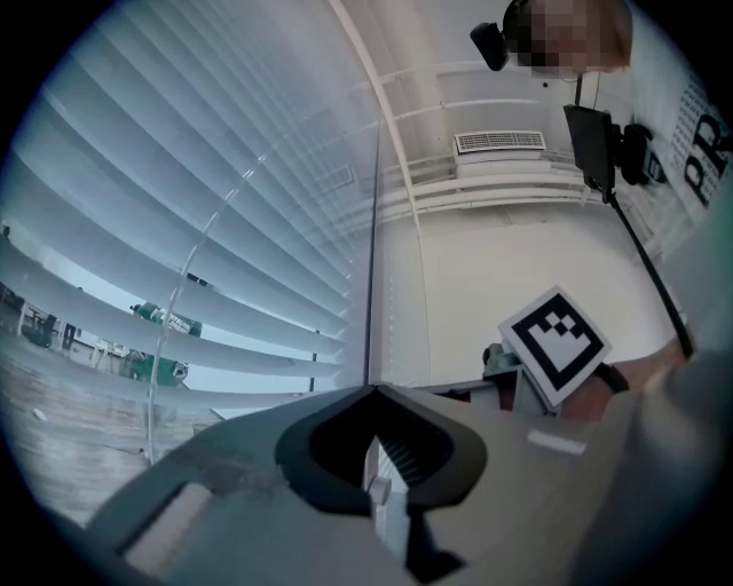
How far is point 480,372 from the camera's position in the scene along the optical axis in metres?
1.224

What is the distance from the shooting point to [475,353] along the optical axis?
130.3 centimetres

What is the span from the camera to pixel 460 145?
1.152m

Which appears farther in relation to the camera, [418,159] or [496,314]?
[418,159]

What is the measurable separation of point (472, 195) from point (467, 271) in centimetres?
81.6

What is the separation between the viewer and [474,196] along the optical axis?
149.1cm

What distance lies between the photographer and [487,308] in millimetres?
1413

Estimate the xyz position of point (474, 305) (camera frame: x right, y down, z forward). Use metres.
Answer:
(0.983, 0.092, 1.469)

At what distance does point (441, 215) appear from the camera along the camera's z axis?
6.691 ft

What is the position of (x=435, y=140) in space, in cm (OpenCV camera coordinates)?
(72.6, -170.7, 144.5)

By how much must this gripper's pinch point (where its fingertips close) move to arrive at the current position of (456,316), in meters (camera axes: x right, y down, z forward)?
(0.793, 0.143, 1.379)

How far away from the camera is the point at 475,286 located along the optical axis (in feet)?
5.020

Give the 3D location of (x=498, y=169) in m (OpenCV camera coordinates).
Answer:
(1.287, -1.252, 1.252)

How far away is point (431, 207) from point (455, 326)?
1.255m

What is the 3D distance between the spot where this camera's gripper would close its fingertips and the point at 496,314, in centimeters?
170.1

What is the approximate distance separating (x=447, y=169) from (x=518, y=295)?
63.13 inches

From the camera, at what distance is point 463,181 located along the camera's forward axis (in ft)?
4.531

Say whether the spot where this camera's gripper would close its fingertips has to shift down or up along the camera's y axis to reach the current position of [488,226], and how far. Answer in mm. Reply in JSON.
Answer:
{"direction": "up", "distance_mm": 880}

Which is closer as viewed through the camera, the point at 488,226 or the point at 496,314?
the point at 496,314

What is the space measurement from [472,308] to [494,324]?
245mm

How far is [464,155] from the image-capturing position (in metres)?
1.250

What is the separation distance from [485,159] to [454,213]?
0.792m

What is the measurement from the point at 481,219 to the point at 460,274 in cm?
86.7
